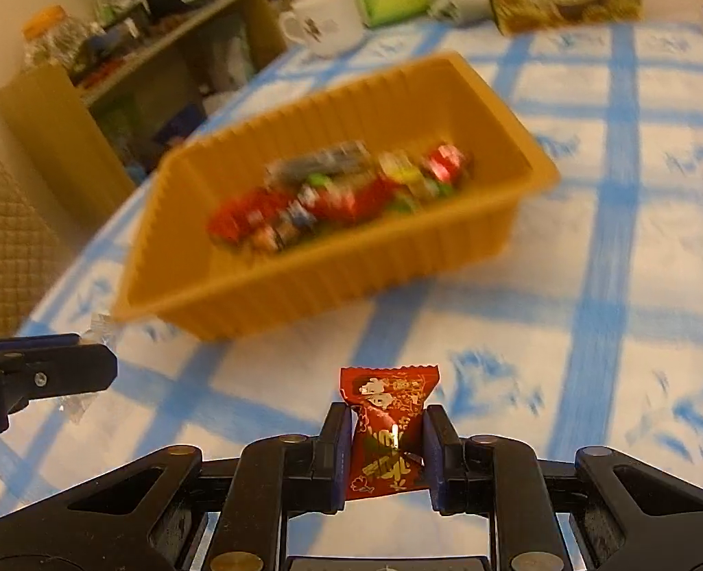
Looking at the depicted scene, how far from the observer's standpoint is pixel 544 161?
0.262m

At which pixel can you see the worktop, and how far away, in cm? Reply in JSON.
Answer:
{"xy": [696, 299], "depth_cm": 24.2}

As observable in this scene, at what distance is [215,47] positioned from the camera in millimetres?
1288

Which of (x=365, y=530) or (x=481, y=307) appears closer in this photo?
(x=365, y=530)

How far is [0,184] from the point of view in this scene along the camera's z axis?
2.888 ft

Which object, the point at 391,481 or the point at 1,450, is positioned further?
the point at 1,450

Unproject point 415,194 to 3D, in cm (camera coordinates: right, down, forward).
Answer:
(4.5, -6.5, 35.8)

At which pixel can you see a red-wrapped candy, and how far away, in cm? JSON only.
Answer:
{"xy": [389, 438], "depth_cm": 13.4}

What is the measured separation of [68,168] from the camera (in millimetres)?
1031

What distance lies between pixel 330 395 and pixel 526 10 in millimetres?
495

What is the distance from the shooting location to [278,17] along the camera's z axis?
1217mm

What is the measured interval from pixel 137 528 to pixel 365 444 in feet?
0.261

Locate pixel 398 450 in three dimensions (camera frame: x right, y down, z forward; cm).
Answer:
(1.2, 4.4, 13.1)

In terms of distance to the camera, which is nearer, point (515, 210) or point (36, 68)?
point (515, 210)

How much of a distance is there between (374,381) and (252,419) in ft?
0.542

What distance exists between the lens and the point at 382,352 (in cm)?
29.3

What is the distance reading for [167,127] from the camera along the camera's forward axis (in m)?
1.245

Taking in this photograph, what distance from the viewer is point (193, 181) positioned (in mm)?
433

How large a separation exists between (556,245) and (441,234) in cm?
8.1
